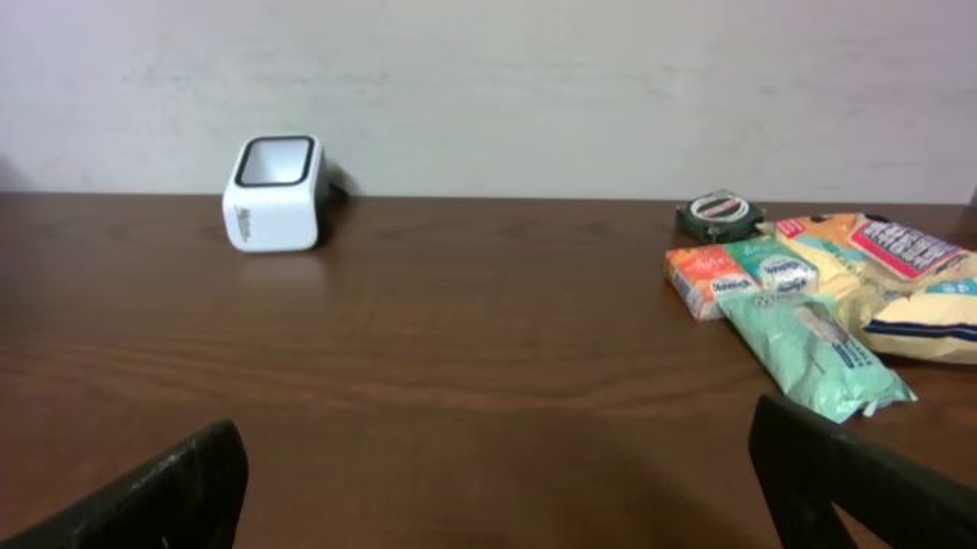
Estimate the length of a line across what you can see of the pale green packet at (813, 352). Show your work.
Real span ≈ 5.6 cm
Opposite edges: (778, 384), (841, 328)
Span in the image = √((841 − 778)² + (384 − 328)²) = 84 px
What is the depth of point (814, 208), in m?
0.580
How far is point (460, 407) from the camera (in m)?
0.324
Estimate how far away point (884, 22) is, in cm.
48.9
